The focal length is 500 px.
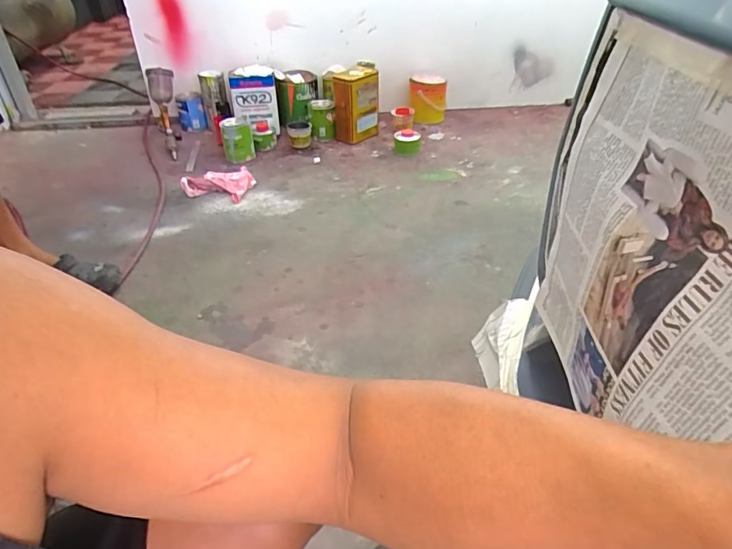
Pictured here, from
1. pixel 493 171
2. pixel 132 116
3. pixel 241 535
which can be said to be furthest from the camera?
pixel 132 116

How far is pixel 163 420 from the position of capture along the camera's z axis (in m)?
0.214

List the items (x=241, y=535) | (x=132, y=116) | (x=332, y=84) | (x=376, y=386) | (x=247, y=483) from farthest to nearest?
1. (x=132, y=116)
2. (x=332, y=84)
3. (x=241, y=535)
4. (x=376, y=386)
5. (x=247, y=483)

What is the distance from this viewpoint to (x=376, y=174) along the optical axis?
166.9 centimetres

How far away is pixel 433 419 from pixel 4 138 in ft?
7.744

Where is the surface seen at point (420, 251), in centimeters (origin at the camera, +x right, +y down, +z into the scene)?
(14.3, -6.0, 129.9)

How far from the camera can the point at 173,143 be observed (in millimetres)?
1856

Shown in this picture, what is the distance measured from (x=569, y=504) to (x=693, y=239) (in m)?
0.203

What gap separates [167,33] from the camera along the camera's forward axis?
190.4 cm

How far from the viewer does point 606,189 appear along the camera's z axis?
15.50 inches

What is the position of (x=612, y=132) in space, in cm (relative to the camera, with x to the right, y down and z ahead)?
(19.8, -11.4, 39.9)

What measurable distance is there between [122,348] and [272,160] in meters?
1.626

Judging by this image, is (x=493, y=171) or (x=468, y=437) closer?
(x=468, y=437)

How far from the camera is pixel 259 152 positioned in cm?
185.4

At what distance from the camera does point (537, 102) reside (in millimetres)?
2209

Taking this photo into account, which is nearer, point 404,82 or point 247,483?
point 247,483

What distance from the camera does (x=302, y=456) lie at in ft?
0.804

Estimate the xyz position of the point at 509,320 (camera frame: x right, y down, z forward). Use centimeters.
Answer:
(24.0, 7.8, 83.2)

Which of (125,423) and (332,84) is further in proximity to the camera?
(332,84)

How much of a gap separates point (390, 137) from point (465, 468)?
178.7cm

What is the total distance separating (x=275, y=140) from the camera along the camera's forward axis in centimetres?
185.2

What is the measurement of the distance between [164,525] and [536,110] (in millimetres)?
2230

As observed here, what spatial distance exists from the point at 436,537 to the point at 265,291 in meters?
1.031
